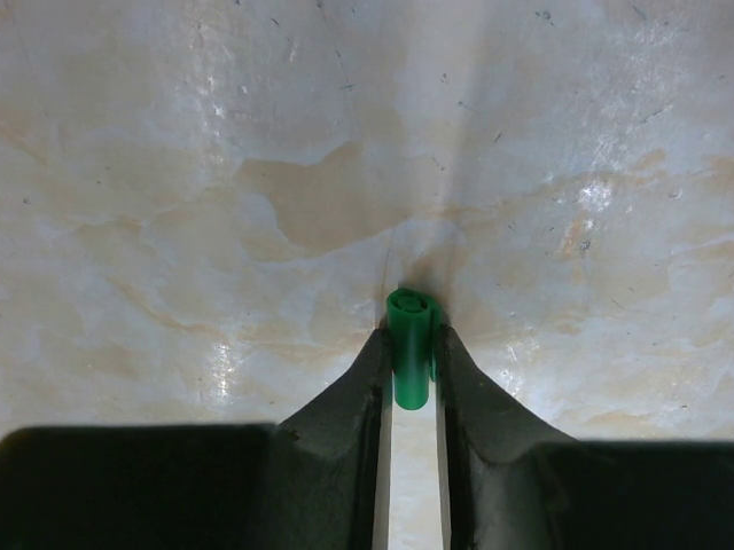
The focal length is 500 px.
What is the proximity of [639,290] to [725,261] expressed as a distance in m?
0.023

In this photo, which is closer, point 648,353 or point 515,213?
point 515,213

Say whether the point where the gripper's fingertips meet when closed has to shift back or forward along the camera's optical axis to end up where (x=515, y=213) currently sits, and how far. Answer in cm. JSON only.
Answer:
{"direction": "back", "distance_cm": 2.6}

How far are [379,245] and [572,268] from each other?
53 millimetres

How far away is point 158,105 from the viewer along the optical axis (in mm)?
118

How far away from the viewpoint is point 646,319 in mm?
136

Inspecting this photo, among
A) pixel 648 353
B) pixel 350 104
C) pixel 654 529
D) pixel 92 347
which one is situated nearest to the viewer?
pixel 654 529

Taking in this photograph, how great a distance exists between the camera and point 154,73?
0.114 metres

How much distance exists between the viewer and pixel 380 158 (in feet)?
0.389

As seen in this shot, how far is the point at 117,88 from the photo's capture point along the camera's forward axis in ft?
0.385

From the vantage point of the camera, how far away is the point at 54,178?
0.133 meters

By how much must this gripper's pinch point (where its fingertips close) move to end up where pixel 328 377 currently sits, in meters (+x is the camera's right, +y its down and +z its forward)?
(-0.027, 0.015, 0.017)

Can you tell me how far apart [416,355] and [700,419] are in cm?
10.4

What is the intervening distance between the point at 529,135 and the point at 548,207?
20mm

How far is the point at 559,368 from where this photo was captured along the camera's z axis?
15.2 centimetres

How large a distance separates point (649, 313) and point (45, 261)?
175 millimetres

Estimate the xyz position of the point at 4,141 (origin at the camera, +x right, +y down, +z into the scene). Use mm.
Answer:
(-88, -33, 129)

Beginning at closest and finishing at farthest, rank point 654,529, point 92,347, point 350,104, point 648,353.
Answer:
point 654,529 → point 350,104 → point 648,353 → point 92,347

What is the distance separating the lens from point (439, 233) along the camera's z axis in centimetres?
12.8

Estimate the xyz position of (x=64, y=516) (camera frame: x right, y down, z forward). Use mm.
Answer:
(-19, 15, 33)

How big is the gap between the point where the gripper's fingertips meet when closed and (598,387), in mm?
64

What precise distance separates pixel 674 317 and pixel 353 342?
9.6 cm

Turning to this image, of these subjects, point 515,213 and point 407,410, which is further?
point 407,410

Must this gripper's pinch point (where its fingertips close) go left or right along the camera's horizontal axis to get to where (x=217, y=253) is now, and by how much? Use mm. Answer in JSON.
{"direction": "left", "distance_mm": 56}

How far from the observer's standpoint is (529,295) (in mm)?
137

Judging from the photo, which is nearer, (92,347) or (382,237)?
(382,237)

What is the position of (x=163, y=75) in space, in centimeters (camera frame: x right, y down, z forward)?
(-4.5, -4.4, 11.4)
